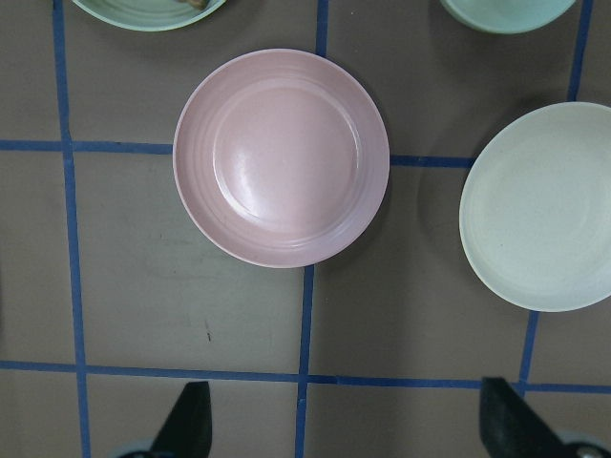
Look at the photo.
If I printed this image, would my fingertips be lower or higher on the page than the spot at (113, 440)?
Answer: higher
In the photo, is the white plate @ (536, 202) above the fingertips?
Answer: yes
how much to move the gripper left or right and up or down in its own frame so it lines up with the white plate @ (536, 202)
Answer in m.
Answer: 0.214 to the right; 0.055 up
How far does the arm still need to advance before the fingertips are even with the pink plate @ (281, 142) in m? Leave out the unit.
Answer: 0.284
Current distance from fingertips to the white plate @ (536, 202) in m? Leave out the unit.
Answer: 0.361
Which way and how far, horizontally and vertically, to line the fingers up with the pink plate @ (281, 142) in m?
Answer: 0.039 to the left; 0.114 up
